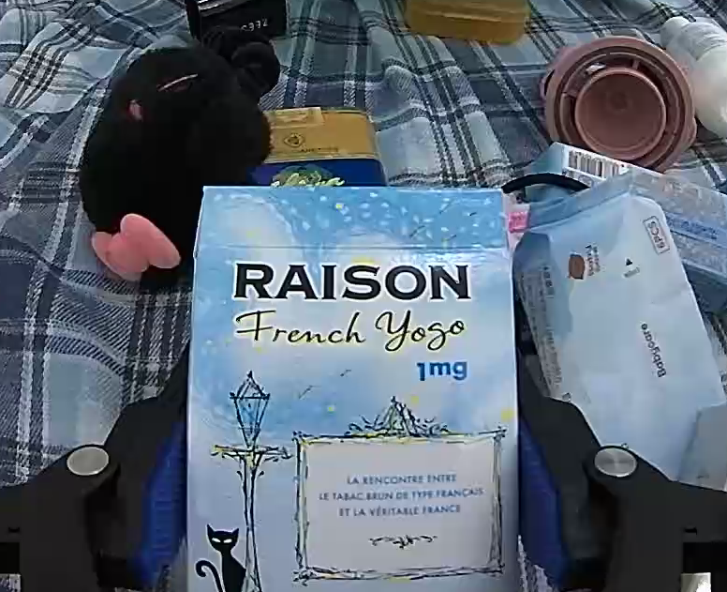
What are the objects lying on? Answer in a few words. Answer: A plaid cloth
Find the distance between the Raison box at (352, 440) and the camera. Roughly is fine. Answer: Maybe 9 centimetres.
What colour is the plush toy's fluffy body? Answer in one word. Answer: Black
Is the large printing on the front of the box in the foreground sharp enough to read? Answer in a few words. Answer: Yes, clearly readable
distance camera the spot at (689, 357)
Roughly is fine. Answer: Roughly 14 centimetres.
